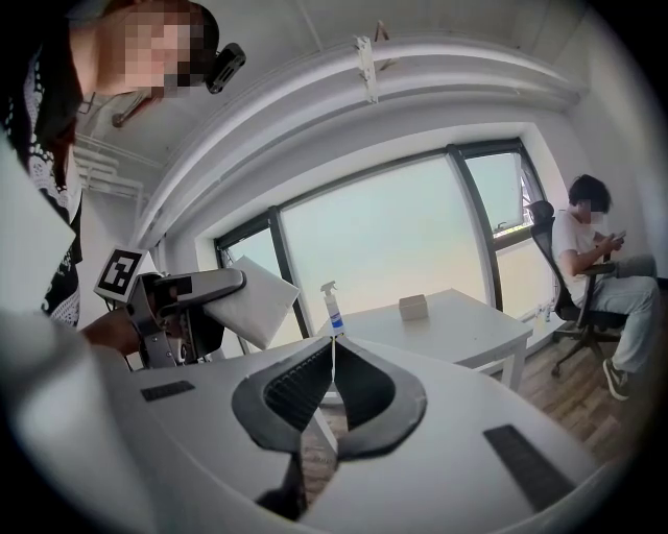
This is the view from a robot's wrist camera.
<question>how far apart point (x=293, y=211) and point (x=223, y=188)
I need it in centimeters.</question>
<answer>68</answer>
<question>Give me the depth of point (x=293, y=192). I need it in centimeters.</question>
<answer>123</answer>
<question>Which is more close to camera, point (x=189, y=246) or point (x=472, y=341)?</question>
<answer>point (x=472, y=341)</answer>
<question>what's the real distance point (x=472, y=341) to point (x=189, y=246)
I need it in centimeters.</question>
<answer>229</answer>
